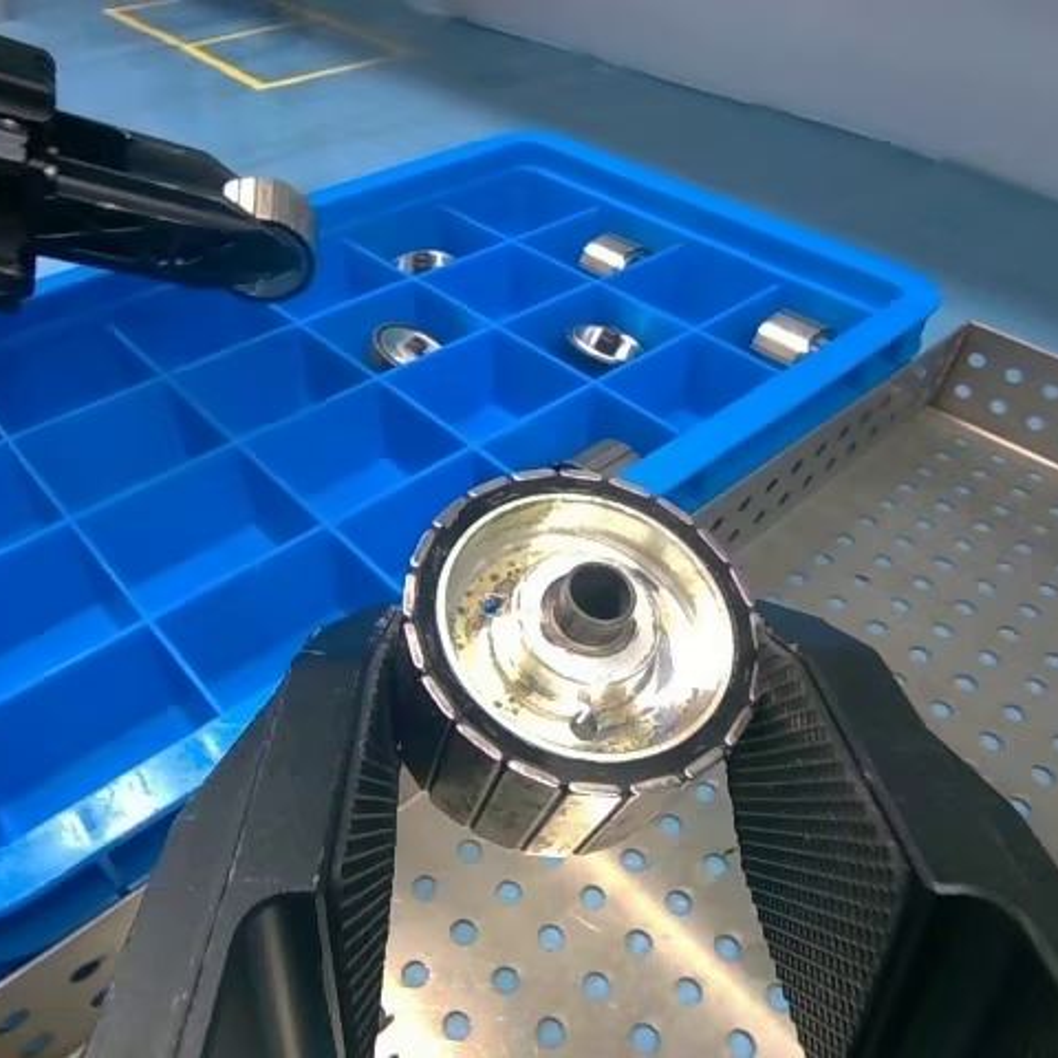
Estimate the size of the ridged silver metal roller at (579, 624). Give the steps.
Real size ≈ 4.0 cm
Opposite edges: (573, 853), (584, 469)
Size in pixels = √((584 - 573)² + (853 - 469)²) = 384 px
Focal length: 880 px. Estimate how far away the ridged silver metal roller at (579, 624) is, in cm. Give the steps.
Distance from the camera = focal length × real size / size in pixels = 880 × 4.0 / 384 = 9.2 cm
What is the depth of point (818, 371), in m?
0.294
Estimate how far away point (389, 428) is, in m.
0.327
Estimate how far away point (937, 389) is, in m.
0.371
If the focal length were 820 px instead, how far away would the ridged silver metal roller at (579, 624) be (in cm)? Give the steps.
Distance from the camera = focal length × real size / size in pixels = 820 × 4.0 / 384 = 8.5 cm
